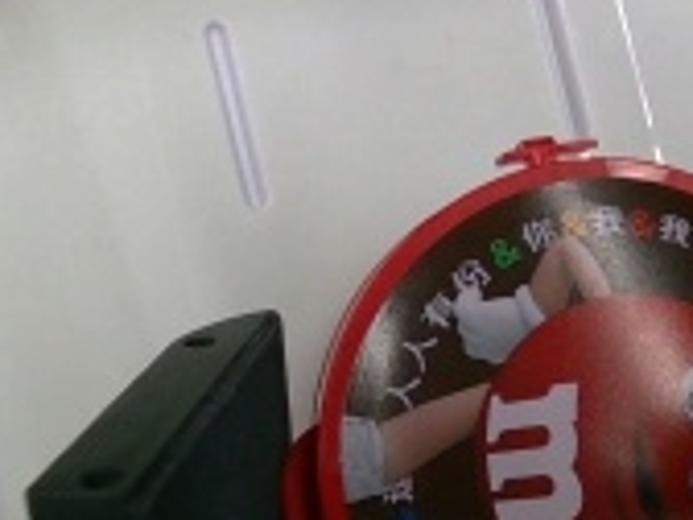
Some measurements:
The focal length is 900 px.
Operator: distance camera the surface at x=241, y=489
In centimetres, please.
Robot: about 8.4 cm
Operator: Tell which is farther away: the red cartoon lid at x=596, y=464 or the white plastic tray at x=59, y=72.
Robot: the white plastic tray
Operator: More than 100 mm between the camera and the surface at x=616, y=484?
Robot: no
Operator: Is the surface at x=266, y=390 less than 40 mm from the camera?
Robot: no
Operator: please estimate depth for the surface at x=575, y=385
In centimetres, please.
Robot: about 8.0 cm
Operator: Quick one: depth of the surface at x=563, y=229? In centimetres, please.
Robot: about 8.1 cm
